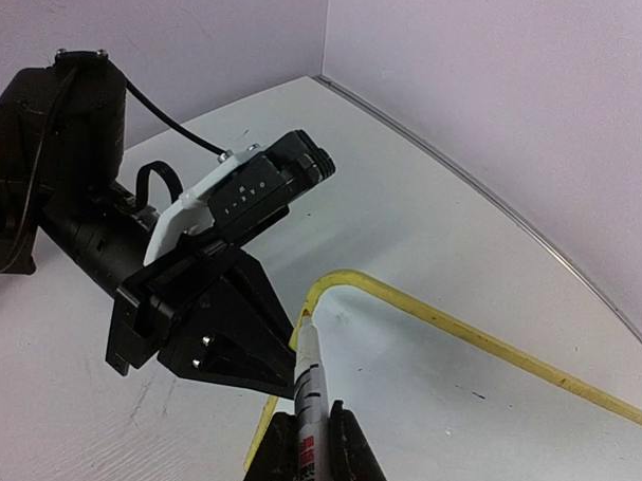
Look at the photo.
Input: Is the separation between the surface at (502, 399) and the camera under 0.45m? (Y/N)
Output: Y
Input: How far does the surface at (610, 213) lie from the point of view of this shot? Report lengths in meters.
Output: The depth is 0.38m.
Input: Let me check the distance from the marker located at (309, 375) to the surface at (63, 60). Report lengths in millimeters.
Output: The distance is about 189mm.
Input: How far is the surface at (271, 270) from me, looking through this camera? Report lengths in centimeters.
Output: The camera is 40cm from the surface at (271, 270).
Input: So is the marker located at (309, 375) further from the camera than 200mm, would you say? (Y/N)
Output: N
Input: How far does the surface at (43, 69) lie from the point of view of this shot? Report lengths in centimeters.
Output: It's 14cm away.
